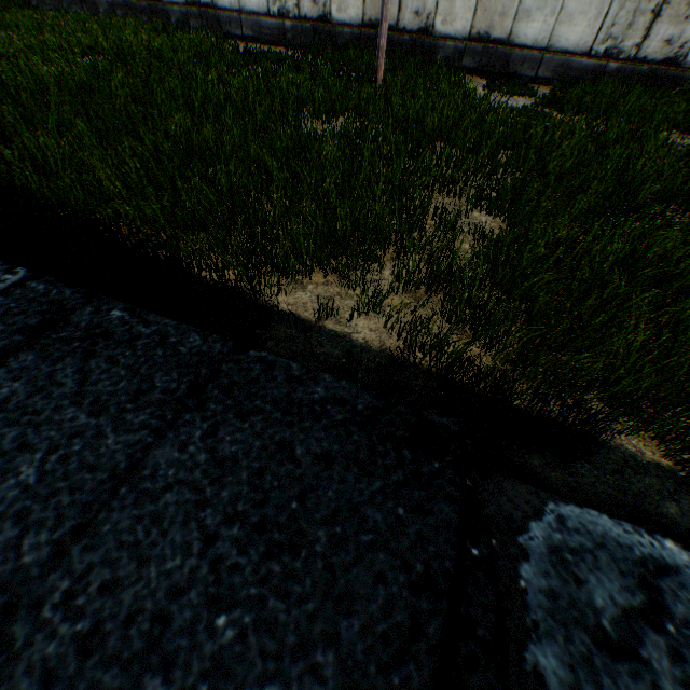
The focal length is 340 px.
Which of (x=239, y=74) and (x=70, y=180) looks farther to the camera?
(x=239, y=74)

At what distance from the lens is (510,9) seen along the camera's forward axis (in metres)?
10.5

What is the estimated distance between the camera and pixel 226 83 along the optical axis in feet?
26.2

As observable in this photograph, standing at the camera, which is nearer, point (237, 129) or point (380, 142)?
point (380, 142)

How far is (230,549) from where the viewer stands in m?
1.77

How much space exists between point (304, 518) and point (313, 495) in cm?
13

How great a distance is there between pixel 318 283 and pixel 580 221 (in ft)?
12.9

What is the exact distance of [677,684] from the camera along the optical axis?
68.6 inches

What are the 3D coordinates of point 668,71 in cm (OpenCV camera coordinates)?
(954, -805, 1016)

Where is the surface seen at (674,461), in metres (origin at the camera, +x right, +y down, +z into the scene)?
(2.72, 0.97, 2.85)

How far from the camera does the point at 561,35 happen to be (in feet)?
34.3

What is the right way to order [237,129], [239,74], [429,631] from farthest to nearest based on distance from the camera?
[239,74] → [237,129] → [429,631]

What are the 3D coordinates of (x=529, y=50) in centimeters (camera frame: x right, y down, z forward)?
(586, -934, 1093)

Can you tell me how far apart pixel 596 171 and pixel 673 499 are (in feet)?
17.8

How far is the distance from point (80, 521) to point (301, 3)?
1665 centimetres

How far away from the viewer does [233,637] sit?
155cm

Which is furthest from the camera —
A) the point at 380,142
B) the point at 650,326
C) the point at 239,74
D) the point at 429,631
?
the point at 239,74

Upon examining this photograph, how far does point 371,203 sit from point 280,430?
13.1 feet

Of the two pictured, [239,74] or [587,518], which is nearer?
[587,518]

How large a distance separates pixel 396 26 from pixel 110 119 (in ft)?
33.9

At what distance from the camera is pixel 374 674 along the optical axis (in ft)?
4.89

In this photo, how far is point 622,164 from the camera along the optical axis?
6156 millimetres

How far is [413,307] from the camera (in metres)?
4.04
